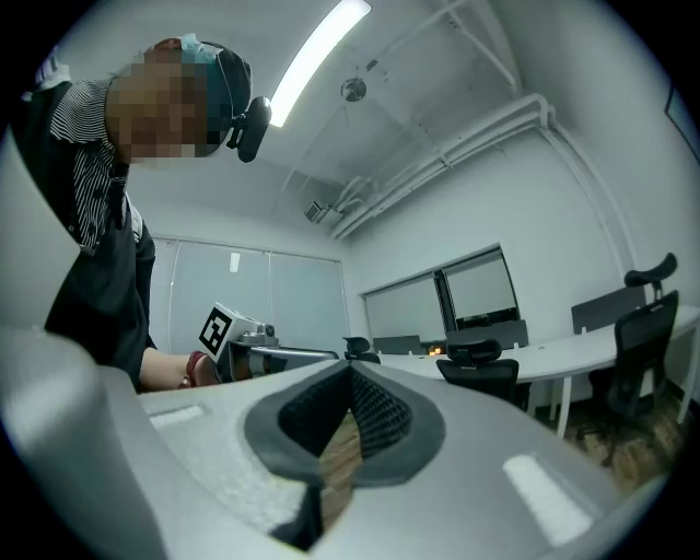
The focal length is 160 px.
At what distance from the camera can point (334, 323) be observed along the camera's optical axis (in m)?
2.49

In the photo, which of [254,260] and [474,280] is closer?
[474,280]

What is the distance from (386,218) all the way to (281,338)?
2332mm

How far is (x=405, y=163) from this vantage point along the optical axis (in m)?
2.24

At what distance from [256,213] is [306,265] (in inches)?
43.37

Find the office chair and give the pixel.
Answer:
(481,377)

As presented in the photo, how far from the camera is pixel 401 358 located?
1.92 meters

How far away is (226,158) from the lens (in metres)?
1.97

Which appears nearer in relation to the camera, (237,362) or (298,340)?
(237,362)

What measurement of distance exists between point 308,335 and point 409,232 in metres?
2.00

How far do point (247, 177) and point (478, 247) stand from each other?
132.93 inches

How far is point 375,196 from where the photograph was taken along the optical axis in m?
2.10

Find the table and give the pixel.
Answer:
[591,353]

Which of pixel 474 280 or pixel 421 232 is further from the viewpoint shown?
pixel 421 232

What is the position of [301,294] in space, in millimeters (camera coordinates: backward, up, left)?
(-2298, -223, 702)

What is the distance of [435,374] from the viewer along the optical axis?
1196 mm

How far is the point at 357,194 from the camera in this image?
2.38m

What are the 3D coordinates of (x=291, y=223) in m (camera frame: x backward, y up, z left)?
(-2.511, 0.897, 0.953)

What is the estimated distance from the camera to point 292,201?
2613 millimetres
